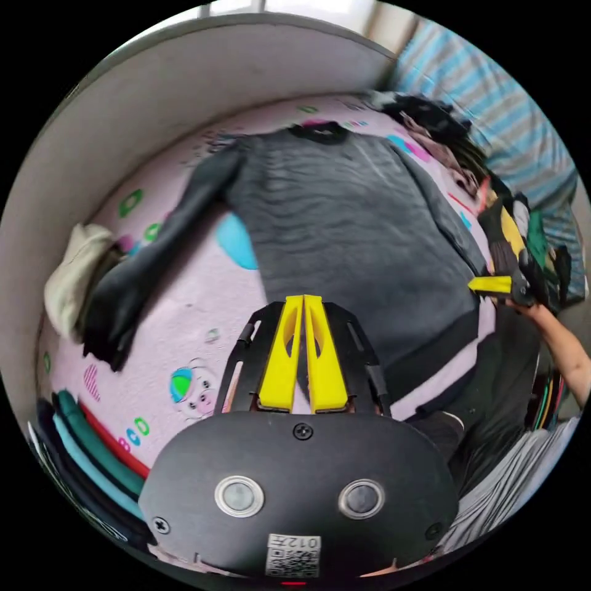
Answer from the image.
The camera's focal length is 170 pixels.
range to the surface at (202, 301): 27.4 cm.
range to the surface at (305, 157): 35.0 cm.
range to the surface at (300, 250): 29.5 cm.
